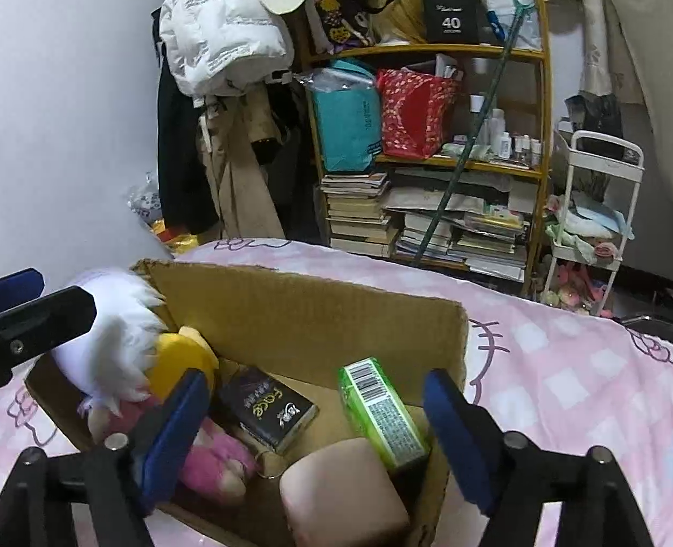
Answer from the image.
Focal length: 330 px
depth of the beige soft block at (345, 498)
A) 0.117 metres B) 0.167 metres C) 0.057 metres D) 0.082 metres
A) 0.117 metres
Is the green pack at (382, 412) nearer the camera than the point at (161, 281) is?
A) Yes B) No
A) Yes
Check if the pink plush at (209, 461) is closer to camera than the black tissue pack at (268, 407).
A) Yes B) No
A) Yes
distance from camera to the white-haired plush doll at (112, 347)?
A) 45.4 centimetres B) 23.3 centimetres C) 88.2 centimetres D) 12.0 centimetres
D) 12.0 centimetres
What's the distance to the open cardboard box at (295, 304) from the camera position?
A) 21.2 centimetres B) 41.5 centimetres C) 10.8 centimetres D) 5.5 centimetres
A) 21.2 centimetres
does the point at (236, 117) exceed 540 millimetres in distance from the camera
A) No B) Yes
B) Yes
